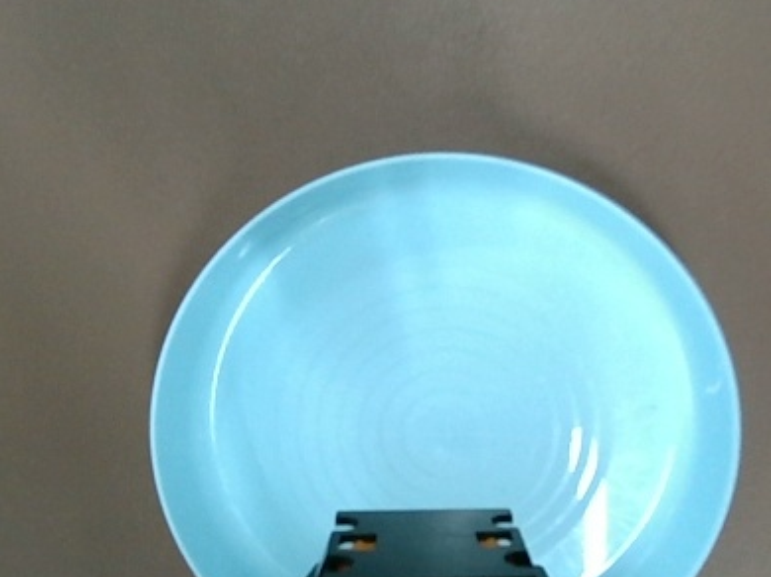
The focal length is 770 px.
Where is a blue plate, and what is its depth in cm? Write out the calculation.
Location: (437, 329)
Endpoints: (155, 390), (736, 400)
Size in the image = sqrt((736 - 155)**2 + (400 - 390)**2) = 581 px
Real size ~ 18.3 cm
Depth = focal length * real size / size in the image = 770 * 18.3 / 581 = 24.3 cm
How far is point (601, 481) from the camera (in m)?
0.26
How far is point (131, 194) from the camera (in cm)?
24.0
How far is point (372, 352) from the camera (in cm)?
25.1
